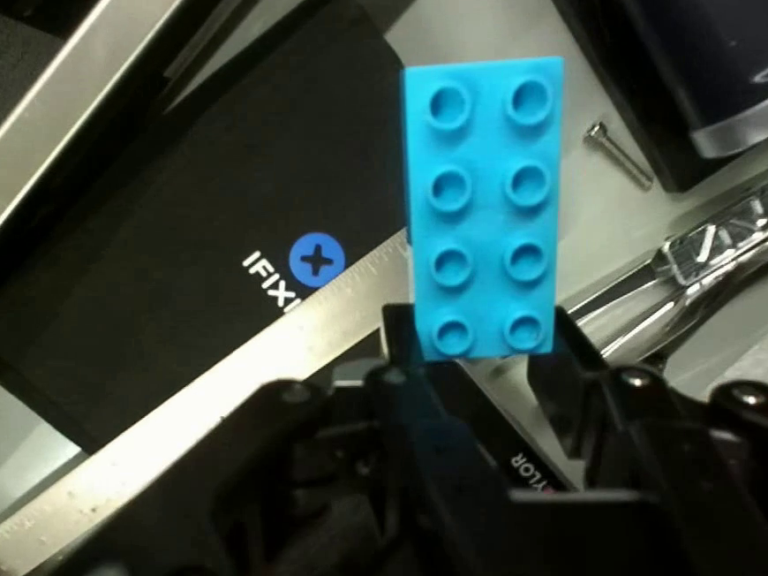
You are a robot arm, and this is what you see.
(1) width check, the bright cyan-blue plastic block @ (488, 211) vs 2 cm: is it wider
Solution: Yep.
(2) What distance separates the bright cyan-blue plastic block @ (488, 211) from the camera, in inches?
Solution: I'd say 5.5 in.
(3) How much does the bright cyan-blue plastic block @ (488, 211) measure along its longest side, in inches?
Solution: I'd put the bright cyan-blue plastic block @ (488, 211) at 2.5 in.
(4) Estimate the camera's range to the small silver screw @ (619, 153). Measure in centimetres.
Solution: 25.5 cm or so.
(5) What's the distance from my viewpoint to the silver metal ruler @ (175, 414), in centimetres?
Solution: Around 27.3 cm.
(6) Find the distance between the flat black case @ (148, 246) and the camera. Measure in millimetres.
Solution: Approximately 268 mm.
